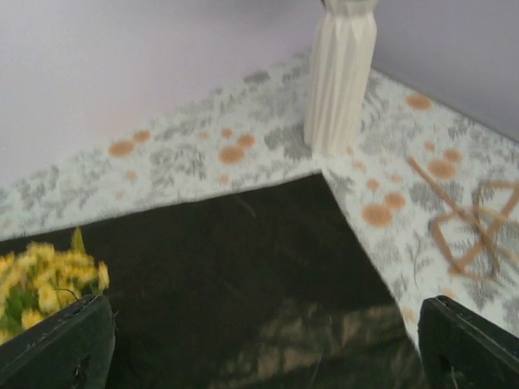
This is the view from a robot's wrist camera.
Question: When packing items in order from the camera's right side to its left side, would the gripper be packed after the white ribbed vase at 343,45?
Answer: Yes.

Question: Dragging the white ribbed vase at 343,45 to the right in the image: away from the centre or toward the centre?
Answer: Away from the centre.

